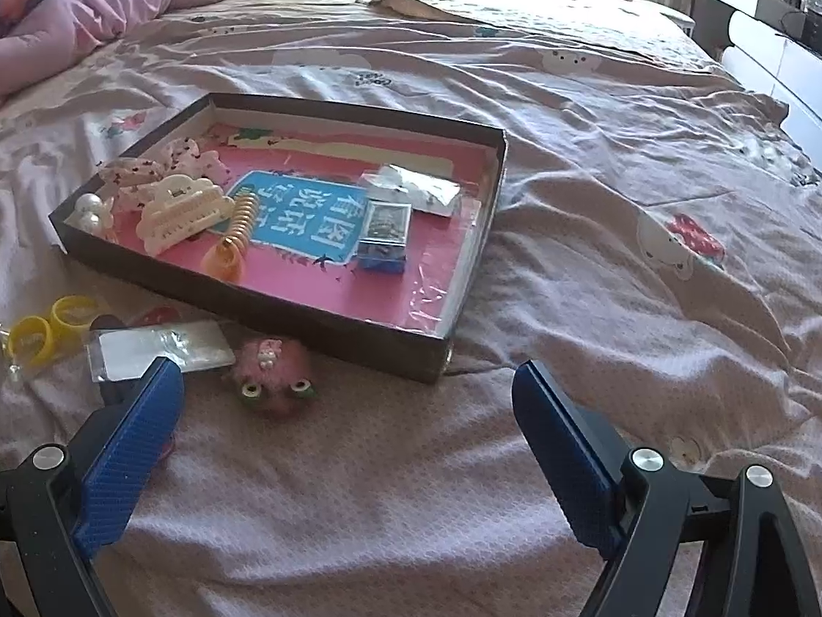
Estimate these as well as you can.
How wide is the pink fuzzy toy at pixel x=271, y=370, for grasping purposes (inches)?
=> My estimate is 1.4 in.
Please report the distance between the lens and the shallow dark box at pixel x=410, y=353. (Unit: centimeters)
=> The depth is 21.4 cm.
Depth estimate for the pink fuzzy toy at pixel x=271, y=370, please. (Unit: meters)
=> Maybe 0.205 m.
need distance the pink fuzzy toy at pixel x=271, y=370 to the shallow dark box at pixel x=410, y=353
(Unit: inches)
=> Estimated: 2.6 in.
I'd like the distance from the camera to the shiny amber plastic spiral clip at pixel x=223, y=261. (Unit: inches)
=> Maybe 11.1 in.
